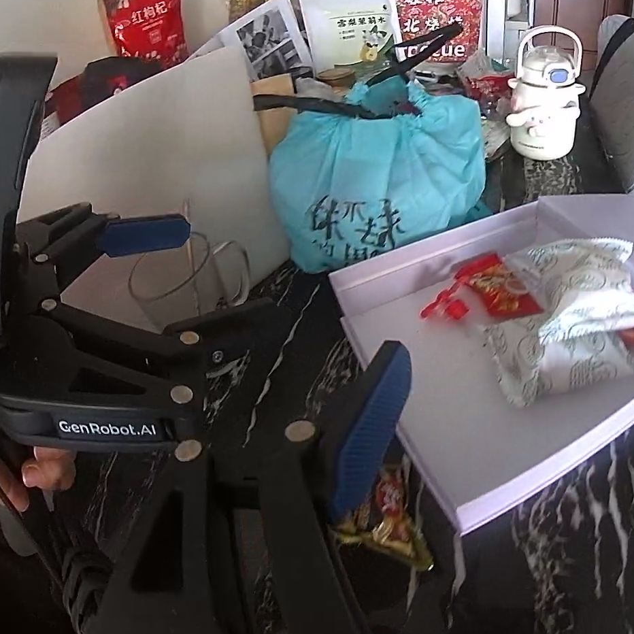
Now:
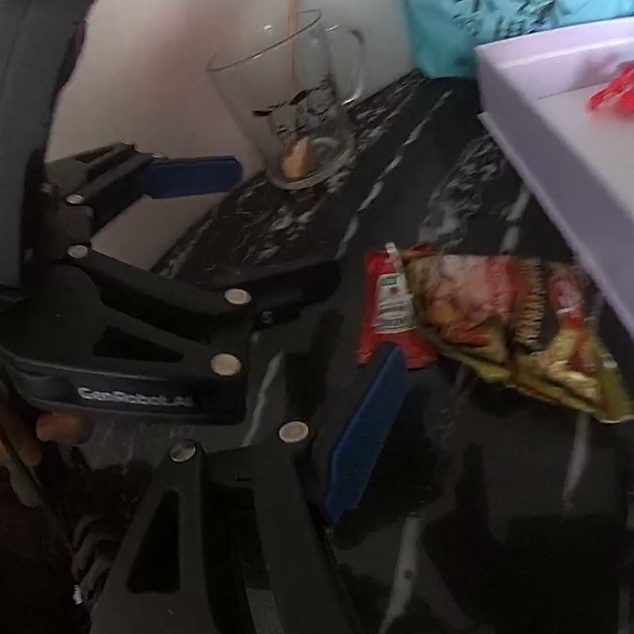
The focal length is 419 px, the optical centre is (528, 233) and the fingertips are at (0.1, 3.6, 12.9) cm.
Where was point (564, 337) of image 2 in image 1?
[386, 523]
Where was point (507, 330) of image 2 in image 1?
[354, 515]
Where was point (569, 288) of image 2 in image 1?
[390, 489]
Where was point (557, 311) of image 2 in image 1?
[381, 507]
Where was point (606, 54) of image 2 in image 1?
[441, 259]
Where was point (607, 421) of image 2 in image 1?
[419, 569]
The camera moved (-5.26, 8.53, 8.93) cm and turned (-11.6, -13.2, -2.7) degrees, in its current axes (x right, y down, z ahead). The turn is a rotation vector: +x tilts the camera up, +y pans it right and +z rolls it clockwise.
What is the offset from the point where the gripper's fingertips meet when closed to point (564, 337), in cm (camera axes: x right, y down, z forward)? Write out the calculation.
In image 1: (386, 523)
Lens distortion: too large to triangulate
Depth ≈ 14.4 cm
Right of the camera = (x - centre x) * depth / focal length = (564 - 528) * 14.4 / 419 = 1.2 cm
Down from the camera = (y - centre y) * depth / focal length = (337 - 233) * 14.4 / 419 = 3.6 cm
From the fingertips = (right, down, depth) - fingertips = (1.2, 3.6, 14.4) - (0.1, 3.6, 12.9) = (1.1, 0.0, 1.5) cm
Would closing now pinch that exact spot? maybe
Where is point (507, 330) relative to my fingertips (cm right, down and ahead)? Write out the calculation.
In image 1: (354, 515)
Lens distortion: too large to triangulate
Depth ≈ 14.2 cm
Right of the camera = (x - centre x) * depth / focal length = (507 - 528) * 14.2 / 419 = -0.7 cm
Down from the camera = (y - centre y) * depth / focal length = (330 - 233) * 14.2 / 419 = 3.3 cm
From the fingertips = (right, down, depth) - fingertips = (-0.7, 3.3, 14.2) - (0.1, 3.6, 12.9) = (-0.8, -0.3, 1.3) cm
Would closing now pinch that exact spot? maybe
